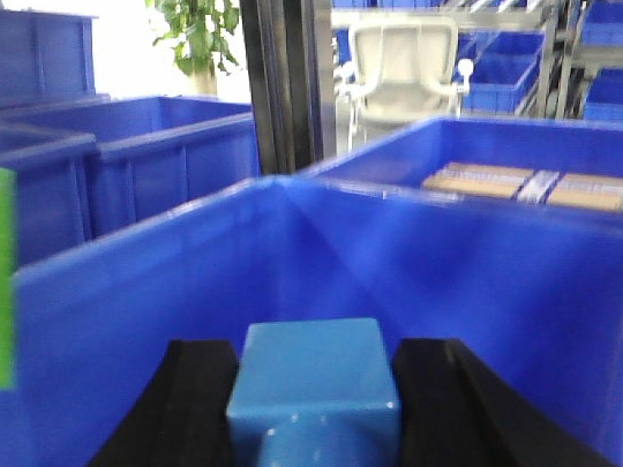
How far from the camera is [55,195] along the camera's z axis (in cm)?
59.8

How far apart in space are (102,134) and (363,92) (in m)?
1.378

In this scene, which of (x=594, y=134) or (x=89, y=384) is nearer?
(x=89, y=384)

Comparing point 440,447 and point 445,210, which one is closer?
point 440,447

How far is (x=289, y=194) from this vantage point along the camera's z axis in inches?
20.58

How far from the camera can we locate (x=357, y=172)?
660 millimetres

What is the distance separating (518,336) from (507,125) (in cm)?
49.3

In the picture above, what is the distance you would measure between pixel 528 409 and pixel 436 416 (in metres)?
0.014

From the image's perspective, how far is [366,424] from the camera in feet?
0.303

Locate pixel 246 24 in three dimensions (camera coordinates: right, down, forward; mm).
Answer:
(-85, -274, 748)

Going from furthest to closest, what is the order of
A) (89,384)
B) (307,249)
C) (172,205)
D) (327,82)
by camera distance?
(327,82) > (172,205) > (307,249) > (89,384)

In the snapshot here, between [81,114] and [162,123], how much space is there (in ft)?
0.572

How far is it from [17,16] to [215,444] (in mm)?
1097

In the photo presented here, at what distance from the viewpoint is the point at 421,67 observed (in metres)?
2.147

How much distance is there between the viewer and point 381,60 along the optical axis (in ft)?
7.058

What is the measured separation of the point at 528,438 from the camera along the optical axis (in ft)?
0.262

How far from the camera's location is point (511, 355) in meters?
0.468

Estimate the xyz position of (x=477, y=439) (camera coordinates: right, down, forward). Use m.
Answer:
(0.025, 0.031, 0.086)

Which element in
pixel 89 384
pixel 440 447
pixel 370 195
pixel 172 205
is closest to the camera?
pixel 440 447

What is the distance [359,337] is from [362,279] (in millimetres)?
406

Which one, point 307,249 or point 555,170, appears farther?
point 555,170

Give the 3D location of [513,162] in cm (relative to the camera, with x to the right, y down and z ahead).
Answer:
(30.5, -10.8, 86.2)

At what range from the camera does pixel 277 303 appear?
0.560 m
